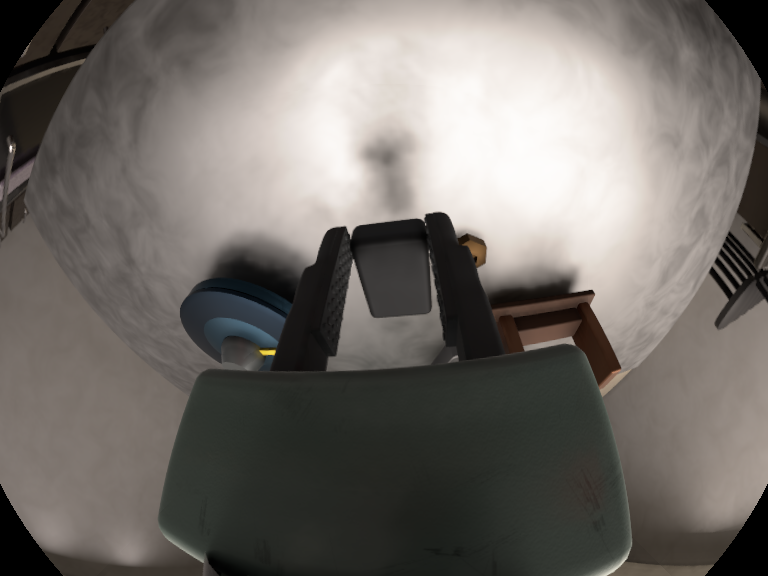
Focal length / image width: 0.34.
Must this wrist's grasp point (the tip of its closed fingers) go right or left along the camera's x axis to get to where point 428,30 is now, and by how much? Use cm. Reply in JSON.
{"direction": "right", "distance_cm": 2.3}

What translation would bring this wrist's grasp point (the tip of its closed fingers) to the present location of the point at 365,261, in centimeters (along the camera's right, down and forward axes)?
(-1.1, 2.3, -1.0)

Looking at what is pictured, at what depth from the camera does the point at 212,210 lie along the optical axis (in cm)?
17.6

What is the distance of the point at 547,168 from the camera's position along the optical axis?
0.15 m

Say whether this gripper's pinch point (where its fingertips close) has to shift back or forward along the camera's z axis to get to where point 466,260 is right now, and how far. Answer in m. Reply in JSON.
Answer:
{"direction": "back", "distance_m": 0.047}

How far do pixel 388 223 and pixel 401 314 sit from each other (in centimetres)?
5.2

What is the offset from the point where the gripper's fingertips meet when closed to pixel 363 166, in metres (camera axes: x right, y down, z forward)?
(-0.016, -0.044, 0.027)

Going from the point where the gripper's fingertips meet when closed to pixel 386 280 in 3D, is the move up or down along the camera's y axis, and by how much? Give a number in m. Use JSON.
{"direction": "down", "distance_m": 0.032}

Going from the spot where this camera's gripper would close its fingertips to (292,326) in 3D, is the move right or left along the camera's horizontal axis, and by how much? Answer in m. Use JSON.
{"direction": "left", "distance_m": 0.030}

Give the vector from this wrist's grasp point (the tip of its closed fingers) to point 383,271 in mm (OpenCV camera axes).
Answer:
(-2, 28, -7)

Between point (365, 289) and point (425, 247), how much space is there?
0.04 metres

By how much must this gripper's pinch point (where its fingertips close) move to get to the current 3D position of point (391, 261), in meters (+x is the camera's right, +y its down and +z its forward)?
(0.001, 0.023, -0.011)

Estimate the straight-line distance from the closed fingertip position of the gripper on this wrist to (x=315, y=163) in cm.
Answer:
7.2

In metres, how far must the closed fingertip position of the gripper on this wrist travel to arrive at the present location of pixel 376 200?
0.05

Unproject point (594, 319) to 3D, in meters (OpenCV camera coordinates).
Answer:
(0.201, 0.030, 0.190)

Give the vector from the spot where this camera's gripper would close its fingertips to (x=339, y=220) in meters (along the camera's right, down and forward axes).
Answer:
(-0.035, -0.015, 0.056)

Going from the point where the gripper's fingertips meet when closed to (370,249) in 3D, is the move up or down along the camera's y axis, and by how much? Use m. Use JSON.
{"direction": "down", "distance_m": 0.018}

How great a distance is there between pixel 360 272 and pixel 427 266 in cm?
3.2

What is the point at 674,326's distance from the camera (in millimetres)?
1591

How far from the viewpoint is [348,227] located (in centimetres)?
19.0
